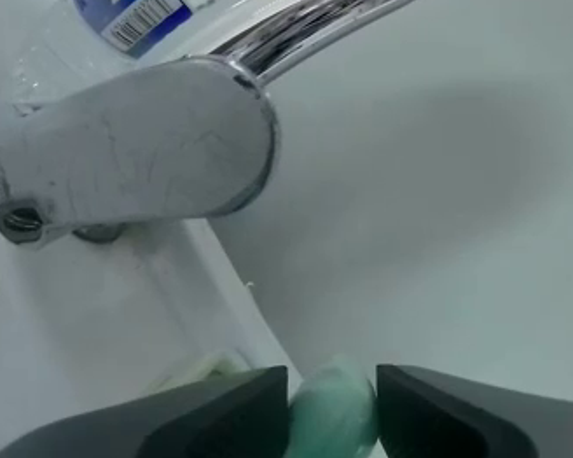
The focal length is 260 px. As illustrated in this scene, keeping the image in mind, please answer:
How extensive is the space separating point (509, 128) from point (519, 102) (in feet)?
0.165

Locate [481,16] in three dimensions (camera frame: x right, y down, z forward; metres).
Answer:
(0.286, -0.346, 0.280)

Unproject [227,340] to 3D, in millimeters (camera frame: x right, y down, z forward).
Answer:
(-38, 68, 157)

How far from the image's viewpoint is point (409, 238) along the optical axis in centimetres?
34.6

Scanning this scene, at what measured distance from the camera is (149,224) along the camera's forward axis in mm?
158

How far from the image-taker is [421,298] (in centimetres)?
34.9

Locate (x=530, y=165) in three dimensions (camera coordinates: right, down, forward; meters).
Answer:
(0.358, -0.103, 0.288)

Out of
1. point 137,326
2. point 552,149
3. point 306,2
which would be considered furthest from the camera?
point 552,149

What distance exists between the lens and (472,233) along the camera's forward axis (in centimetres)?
32.2

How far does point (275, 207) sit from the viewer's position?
0.391 meters

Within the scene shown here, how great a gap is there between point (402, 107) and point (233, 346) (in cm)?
35.9

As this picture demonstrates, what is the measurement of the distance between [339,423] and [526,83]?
1.631ft

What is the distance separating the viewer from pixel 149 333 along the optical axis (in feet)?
0.434

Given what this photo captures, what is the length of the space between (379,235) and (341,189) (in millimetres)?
85

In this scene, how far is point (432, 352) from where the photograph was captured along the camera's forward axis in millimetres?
352

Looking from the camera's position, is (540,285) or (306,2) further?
(540,285)

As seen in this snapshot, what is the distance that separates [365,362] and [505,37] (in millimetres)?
577

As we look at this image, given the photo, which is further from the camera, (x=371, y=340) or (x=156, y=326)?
(x=371, y=340)

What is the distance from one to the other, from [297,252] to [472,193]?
0.272m

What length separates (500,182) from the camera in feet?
0.996

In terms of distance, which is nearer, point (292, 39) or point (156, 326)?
point (292, 39)

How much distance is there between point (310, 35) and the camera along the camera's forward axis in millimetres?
95

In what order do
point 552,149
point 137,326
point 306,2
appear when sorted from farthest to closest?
point 552,149 → point 137,326 → point 306,2
